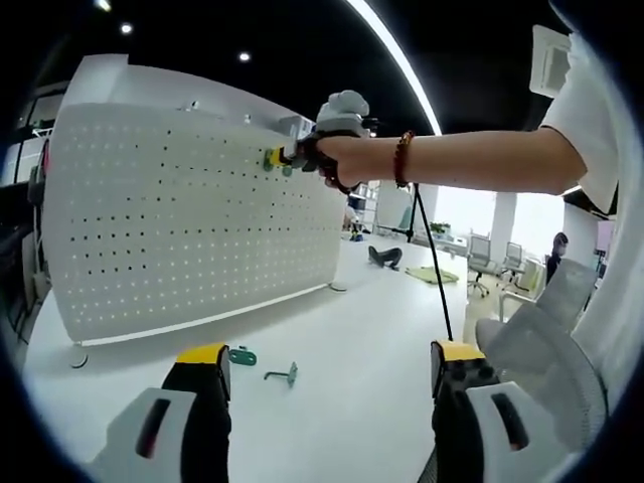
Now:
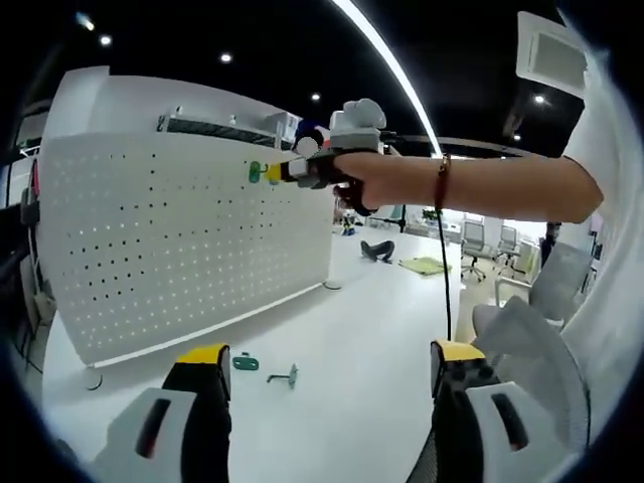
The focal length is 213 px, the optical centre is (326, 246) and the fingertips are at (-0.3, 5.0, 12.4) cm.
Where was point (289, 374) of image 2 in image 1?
[289, 372]
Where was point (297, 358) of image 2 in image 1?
[297, 357]
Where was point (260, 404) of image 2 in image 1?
[258, 401]
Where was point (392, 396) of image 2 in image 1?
[395, 403]
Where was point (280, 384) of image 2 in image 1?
[278, 382]
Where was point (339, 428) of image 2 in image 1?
[339, 433]
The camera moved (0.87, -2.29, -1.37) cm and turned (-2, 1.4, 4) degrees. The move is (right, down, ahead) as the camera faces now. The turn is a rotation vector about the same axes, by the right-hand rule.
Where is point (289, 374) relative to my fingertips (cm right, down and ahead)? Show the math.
In image 1: (289, 372)
Lens distortion: too large to triangulate
Estimated depth ≈ 29.6 cm
Right of the camera ≈ -5.9 cm
Down from the camera ≈ 20.7 cm
Offset = (right, down, depth) - fingertips = (-5.9, 20.7, 29.6) - (-0.3, 5.0, 12.4) = (-5.6, 15.7, 17.2) cm
Between the fingers? no
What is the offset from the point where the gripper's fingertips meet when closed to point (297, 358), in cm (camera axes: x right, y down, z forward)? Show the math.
In image 1: (297, 357)
Lens distortion: too large to triangulate
Estimated depth ≈ 33.7 cm
Right of the camera ≈ -5.2 cm
Down from the camera ≈ 19.9 cm
Offset = (right, down, depth) - fingertips = (-5.2, 19.9, 33.7) - (-0.3, 5.0, 12.4) = (-4.9, 14.9, 21.3) cm
Between the fingers? no
